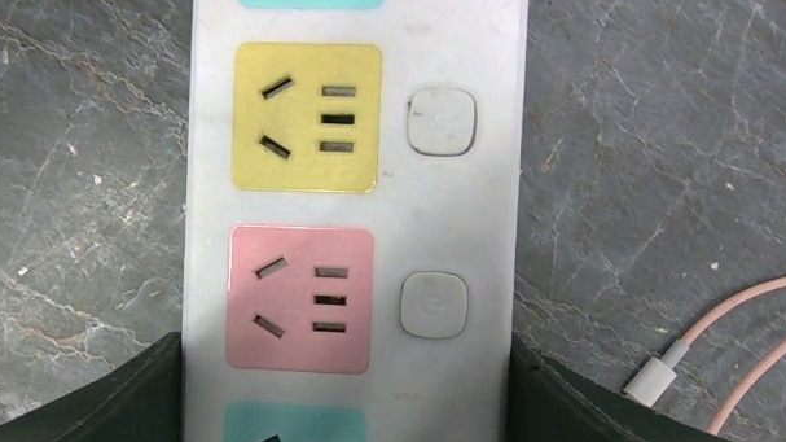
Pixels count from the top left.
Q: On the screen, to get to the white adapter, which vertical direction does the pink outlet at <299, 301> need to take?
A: up
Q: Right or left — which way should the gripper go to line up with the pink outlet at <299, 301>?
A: left
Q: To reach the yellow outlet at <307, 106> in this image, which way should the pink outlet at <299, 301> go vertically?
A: up
